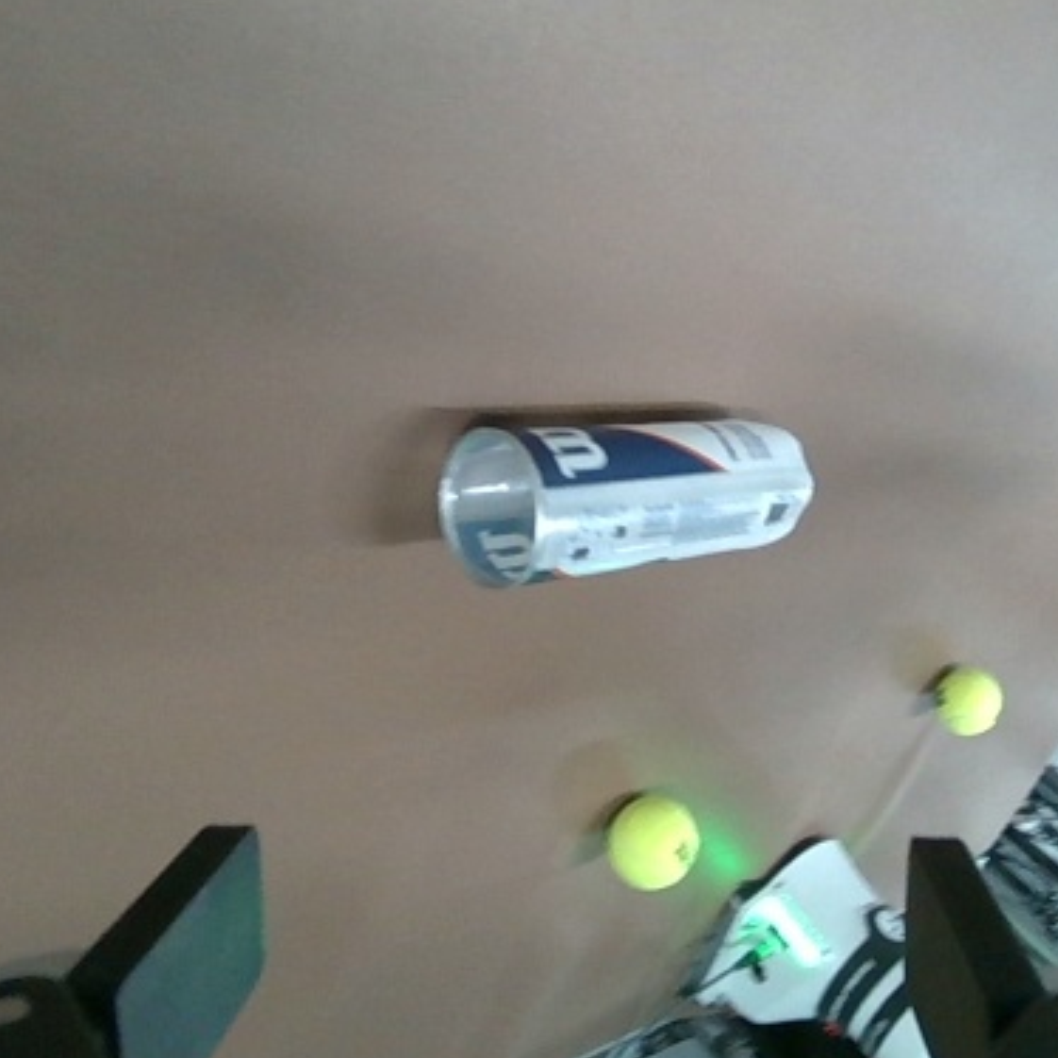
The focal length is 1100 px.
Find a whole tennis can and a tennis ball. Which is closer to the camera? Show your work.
Whole tennis can: at (541, 504), depth ~ 48.4 cm
Tennis ball: at (654, 838), depth ~ 80.6 cm
Comparison: 48.4 < 80.6
Closer to the camera: whole tennis can
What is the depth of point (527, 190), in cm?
47.7
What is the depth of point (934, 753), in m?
1.285
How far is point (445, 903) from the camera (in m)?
0.743
